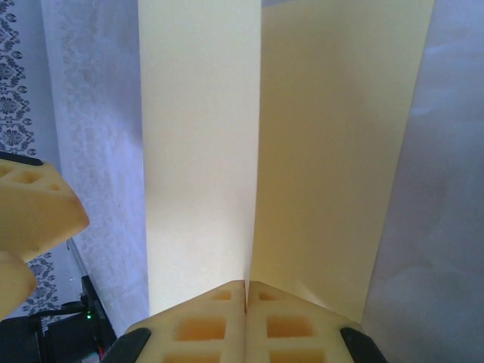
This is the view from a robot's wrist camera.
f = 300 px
Quick one: fingertip distance to the pale yellow paper at (342, 58)?
1) 3.0 in
2) 0.8 in
3) 1.6 in
Answer: 1
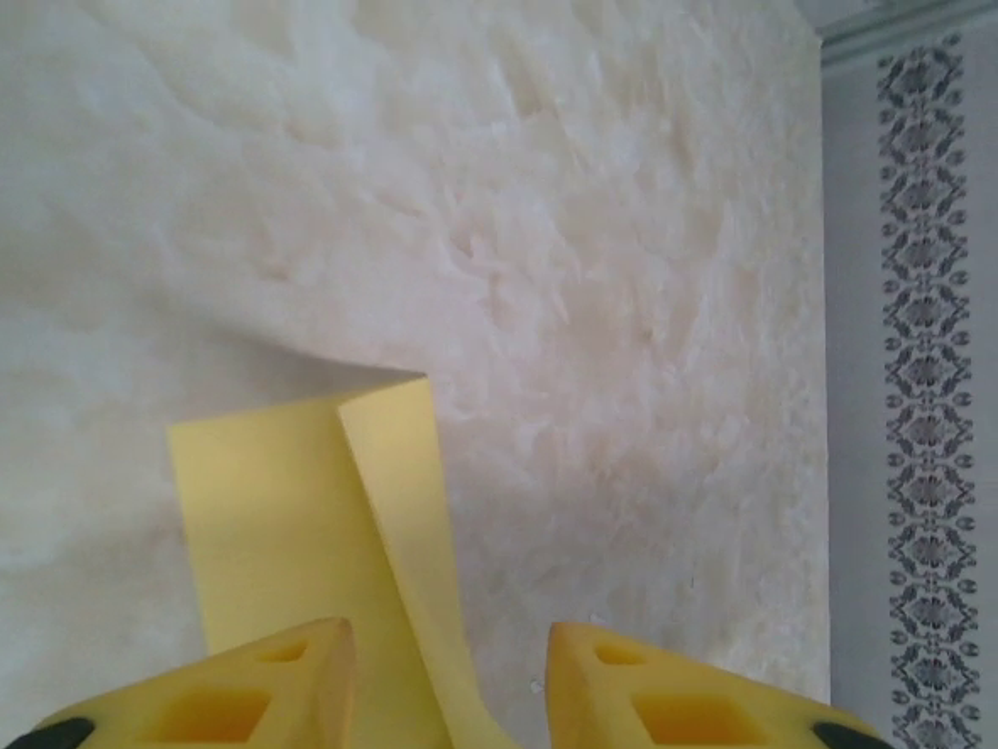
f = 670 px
Quick one: fingertip distance to the yellow paper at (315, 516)?
1) 4.5 in
2) 8.4 in
3) 1.3 in
4) 2.4 in
Answer: 1
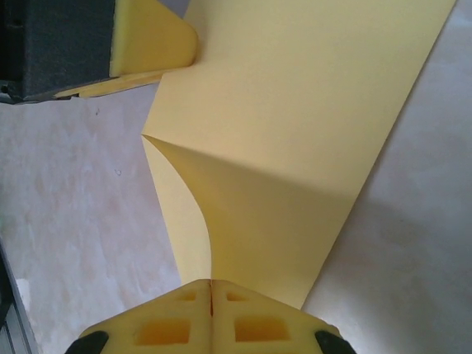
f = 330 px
Quick one: fingertip distance to the yellow paper sheet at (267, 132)?
1) 10.6 in
2) 2.8 in
3) 5.5 in
4) 20.6 in
Answer: 2
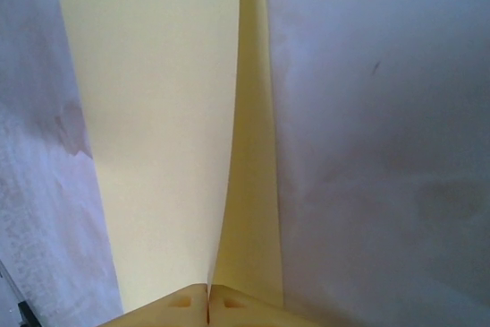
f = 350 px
Quick one: fingertip distance to the pale yellow paper at (151, 18)?
1) 1.6 in
2) 3.1 in
Answer: 2
